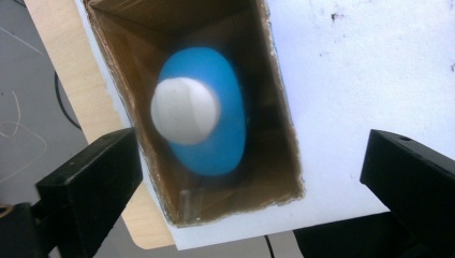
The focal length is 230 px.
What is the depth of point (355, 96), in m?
0.277
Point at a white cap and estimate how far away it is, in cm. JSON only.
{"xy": [185, 110], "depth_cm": 10.5}
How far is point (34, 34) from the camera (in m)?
1.071
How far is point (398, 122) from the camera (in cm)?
27.7
